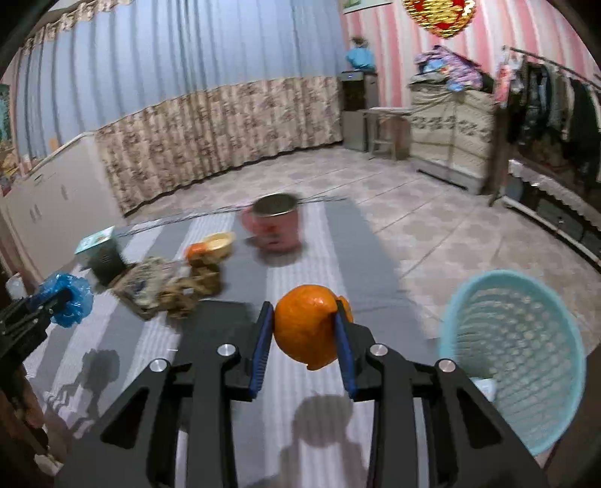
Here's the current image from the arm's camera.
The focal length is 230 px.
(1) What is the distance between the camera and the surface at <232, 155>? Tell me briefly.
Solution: That's 2.28 meters.
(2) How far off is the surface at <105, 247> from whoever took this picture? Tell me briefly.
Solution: Its depth is about 0.31 meters.
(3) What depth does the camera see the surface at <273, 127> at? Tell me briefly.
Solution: 2.38 meters or so.
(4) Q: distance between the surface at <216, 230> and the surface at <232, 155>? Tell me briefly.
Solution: That's roughly 2.17 meters.
